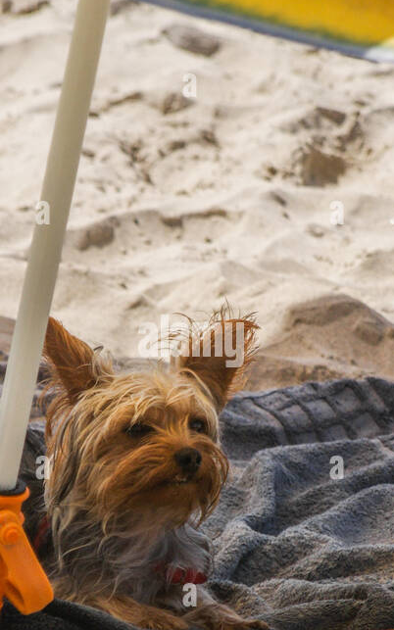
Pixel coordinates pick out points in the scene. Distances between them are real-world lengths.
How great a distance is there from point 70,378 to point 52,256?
828 mm

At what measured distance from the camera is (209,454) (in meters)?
3.24

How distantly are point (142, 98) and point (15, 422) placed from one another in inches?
227

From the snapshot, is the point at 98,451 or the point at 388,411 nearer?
the point at 98,451

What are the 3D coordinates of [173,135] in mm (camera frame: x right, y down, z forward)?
(-151, -1170, 7862)

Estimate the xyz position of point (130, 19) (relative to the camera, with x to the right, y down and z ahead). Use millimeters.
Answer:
(-495, -2206, 9031)

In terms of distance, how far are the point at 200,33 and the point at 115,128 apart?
55.6 inches

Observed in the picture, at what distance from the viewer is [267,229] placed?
6975 millimetres

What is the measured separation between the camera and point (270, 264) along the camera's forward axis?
6625mm

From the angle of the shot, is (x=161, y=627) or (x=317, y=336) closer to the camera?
(x=161, y=627)

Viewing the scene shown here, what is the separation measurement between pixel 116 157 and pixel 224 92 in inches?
44.9

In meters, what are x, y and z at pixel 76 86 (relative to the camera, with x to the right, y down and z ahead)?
(-0.25, -0.47, 2.51)

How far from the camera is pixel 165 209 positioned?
23.4 ft

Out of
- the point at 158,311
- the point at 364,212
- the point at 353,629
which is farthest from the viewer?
the point at 364,212

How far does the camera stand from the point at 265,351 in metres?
5.83

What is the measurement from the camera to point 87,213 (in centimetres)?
700

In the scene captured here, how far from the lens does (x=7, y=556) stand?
263 cm

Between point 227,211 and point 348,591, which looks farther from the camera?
point 227,211

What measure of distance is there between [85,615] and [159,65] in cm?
606

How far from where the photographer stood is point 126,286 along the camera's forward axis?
6.37m

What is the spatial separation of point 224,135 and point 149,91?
0.70 metres

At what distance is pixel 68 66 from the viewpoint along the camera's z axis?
2585mm

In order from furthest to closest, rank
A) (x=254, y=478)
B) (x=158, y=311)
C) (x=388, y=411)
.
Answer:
(x=158, y=311) → (x=388, y=411) → (x=254, y=478)
